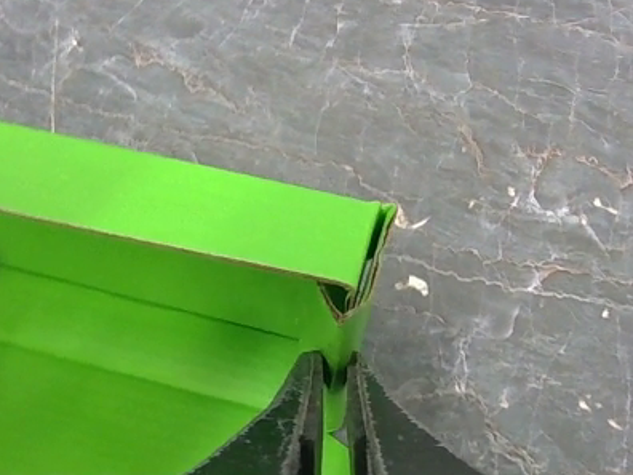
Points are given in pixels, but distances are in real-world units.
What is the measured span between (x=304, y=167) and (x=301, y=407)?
5.00 inches

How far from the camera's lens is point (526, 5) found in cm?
26.4

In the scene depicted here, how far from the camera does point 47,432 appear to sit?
175 millimetres

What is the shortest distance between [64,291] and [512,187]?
15.4 cm

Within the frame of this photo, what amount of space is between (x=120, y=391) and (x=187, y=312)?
0.03 metres

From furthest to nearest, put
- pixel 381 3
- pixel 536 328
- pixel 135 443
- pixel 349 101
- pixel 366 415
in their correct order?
pixel 381 3 > pixel 349 101 > pixel 536 328 > pixel 135 443 > pixel 366 415

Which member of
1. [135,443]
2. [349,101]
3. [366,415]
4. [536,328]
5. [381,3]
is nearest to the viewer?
[366,415]

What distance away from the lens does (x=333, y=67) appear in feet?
0.81

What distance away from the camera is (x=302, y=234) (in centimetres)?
11.9

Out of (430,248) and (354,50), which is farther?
(354,50)

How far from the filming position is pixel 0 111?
23.3 centimetres

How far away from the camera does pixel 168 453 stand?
173mm

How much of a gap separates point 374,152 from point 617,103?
3.90 inches

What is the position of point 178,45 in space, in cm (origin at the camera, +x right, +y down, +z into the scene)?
(-5.3, -7.3, 24.9)

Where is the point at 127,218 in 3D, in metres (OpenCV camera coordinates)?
(-0.036, -0.003, 0.120)

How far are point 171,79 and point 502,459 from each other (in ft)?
0.58

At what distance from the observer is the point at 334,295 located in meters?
0.13

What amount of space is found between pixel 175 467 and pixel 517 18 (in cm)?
21.6

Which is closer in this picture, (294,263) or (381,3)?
(294,263)

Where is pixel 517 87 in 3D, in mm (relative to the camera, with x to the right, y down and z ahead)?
(78, -58, 244)

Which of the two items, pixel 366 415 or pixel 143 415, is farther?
pixel 143 415

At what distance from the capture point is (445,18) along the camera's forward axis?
259 mm

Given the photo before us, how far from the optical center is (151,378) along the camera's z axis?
0.18 m
